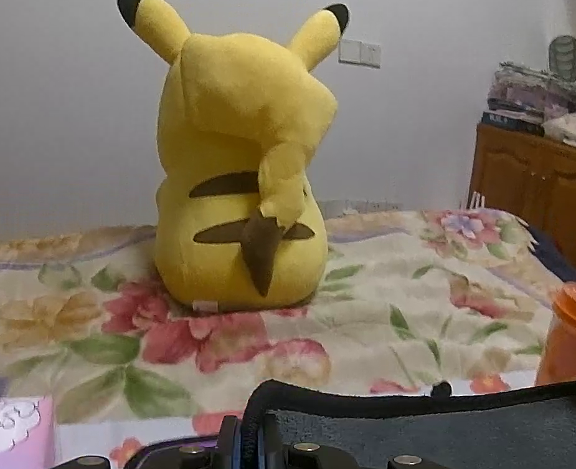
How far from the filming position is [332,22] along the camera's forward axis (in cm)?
68.3

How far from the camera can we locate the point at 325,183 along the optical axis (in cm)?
174.1

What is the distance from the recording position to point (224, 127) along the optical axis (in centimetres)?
52.3

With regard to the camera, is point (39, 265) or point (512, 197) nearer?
point (39, 265)

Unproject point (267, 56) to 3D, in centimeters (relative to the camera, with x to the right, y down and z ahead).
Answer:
(-2.1, -21.3, 52.4)

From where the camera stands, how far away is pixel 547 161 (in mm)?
1504

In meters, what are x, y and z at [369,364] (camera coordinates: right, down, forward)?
(0.092, 0.142, 0.498)

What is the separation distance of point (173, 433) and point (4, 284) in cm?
43.1

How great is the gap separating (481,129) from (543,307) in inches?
52.96

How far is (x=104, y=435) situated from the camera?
0.323 metres

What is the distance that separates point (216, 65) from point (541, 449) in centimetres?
47.2

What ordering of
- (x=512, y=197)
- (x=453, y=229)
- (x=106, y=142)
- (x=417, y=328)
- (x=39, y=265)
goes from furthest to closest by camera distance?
(x=512, y=197)
(x=106, y=142)
(x=453, y=229)
(x=39, y=265)
(x=417, y=328)

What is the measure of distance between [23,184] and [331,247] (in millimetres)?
1102

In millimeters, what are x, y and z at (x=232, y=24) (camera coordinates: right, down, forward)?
(-170, -712, 1441)

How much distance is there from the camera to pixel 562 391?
219mm

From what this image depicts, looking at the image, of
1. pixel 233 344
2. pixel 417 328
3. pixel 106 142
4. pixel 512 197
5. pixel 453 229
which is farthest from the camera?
pixel 512 197

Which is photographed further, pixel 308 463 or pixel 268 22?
pixel 268 22

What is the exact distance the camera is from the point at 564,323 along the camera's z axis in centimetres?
34.7

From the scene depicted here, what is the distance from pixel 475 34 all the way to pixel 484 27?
68mm

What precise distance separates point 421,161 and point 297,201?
1.419 m

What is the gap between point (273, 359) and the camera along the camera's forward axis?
1.619 feet

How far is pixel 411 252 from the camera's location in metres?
0.834

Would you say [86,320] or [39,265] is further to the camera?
[39,265]
